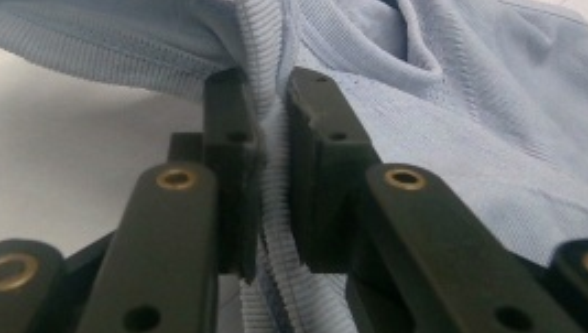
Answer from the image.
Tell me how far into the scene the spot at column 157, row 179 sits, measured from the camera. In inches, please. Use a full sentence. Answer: Seen from the camera, the spot at column 157, row 179 lies at a depth of 2.9in.
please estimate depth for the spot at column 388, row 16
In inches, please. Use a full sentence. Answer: The spot at column 388, row 16 lies at roughly 8.1in from the camera.
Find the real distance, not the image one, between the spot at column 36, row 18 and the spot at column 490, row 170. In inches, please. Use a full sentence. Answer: The spot at column 490, row 170 lies at a distance from the spot at column 36, row 18 of about 6.7in.
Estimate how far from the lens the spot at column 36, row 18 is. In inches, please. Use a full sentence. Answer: The spot at column 36, row 18 lies at roughly 3.9in from the camera.
